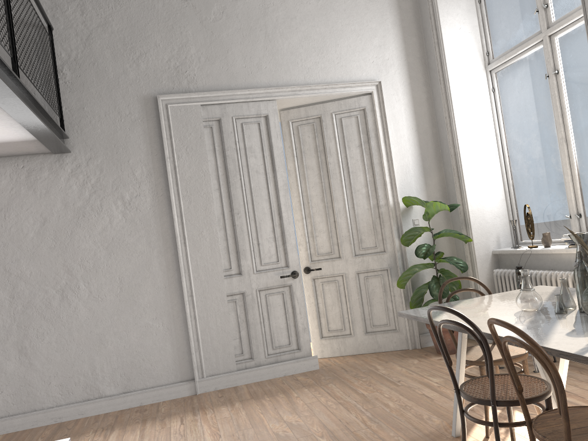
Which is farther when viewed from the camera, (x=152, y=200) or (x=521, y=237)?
(x=521, y=237)

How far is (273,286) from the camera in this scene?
17.0ft

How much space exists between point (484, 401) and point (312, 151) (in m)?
3.72

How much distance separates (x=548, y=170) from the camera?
4.86 m

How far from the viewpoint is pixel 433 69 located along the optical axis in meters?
5.63

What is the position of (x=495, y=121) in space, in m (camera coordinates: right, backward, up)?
(2.16, -5.44, 1.11)

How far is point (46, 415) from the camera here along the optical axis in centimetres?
458

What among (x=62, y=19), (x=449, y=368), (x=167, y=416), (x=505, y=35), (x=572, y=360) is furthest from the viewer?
(x=505, y=35)

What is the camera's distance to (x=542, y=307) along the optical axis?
9.18ft

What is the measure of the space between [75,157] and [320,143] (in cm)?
252

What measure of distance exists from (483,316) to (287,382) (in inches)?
102

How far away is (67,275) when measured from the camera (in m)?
4.73

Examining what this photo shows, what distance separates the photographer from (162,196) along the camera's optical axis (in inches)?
196

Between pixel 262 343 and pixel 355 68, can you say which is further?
pixel 355 68

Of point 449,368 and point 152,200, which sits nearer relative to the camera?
point 449,368

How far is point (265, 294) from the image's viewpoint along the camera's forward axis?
17.0 ft

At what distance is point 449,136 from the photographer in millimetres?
5447

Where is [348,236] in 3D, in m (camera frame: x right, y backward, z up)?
(0.60, -5.60, -0.13)

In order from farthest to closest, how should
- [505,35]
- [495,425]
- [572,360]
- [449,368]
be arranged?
[505,35] > [449,368] > [495,425] > [572,360]

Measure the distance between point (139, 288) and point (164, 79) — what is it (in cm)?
207

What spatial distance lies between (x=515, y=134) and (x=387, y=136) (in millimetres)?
1302

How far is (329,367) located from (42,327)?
2.77 m

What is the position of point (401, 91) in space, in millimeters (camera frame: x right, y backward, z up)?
(1193, -5642, 1477)
